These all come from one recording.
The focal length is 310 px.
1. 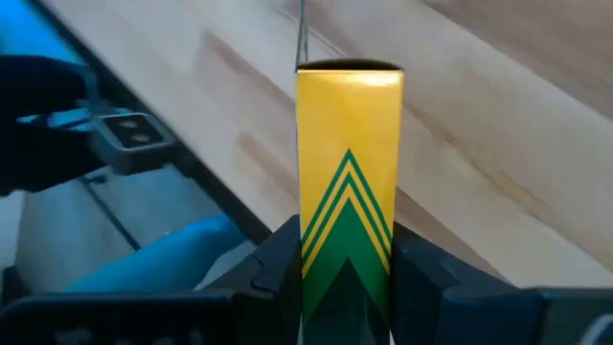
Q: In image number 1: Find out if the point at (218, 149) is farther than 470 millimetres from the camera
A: No
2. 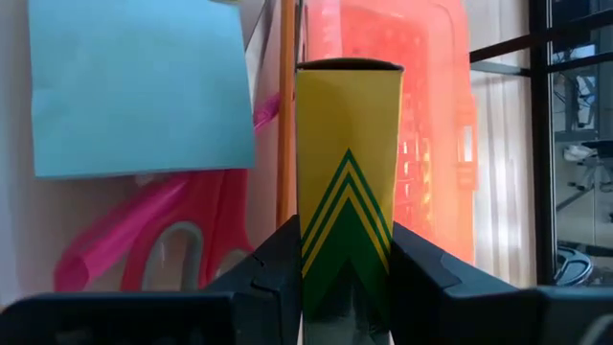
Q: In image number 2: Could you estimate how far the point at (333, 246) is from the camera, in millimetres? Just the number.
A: 74
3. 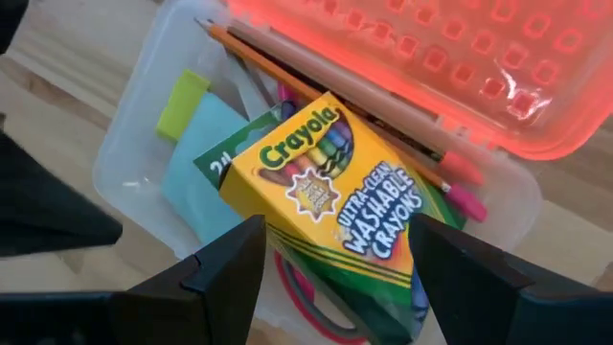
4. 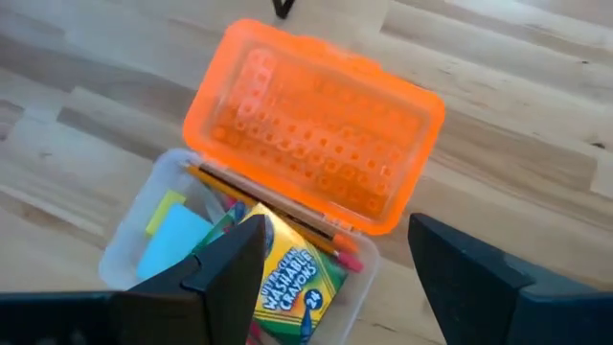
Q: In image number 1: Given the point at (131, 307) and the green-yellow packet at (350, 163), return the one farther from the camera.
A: green-yellow packet at (350, 163)
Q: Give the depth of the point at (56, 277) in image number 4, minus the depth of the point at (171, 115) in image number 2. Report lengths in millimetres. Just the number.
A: 179
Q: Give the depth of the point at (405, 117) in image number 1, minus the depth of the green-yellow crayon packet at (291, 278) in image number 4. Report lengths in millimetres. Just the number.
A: -65
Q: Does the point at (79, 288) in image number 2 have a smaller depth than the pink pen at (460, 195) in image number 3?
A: Yes
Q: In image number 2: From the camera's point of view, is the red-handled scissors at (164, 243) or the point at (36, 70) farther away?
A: red-handled scissors at (164, 243)
